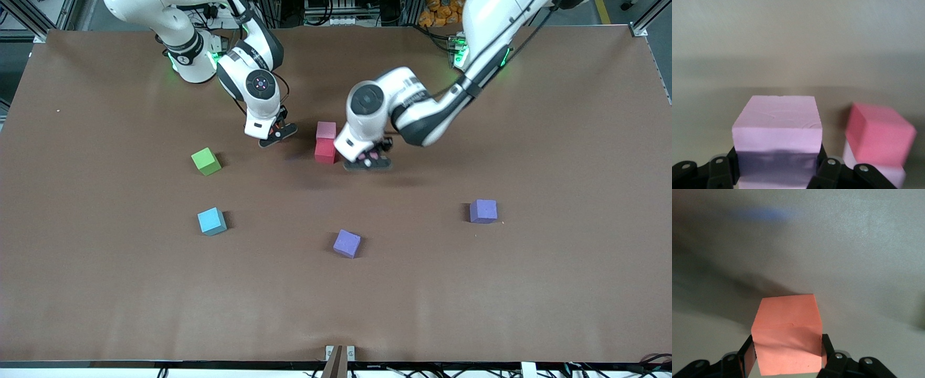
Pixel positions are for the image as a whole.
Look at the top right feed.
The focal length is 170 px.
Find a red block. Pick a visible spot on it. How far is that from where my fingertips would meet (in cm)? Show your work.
Where the fingertips would meet: at (780, 150), depth ≈ 16.4 cm
Red block: at (878, 136), depth ≈ 20.4 cm
Ahead = object depth − fingertip depth = 20.4 − 16.4 = 4.0 cm
Right of the fingertips ≈ 11.8 cm
Down from the fingertips ≈ -0.1 cm
Straight-line distance = √(ahead² + right² + down²) = √(4.0² + 11.8² + (-0.1)²) = 12.5 cm
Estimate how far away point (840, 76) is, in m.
0.247
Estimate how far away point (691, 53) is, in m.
0.252
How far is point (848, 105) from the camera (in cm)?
25.8
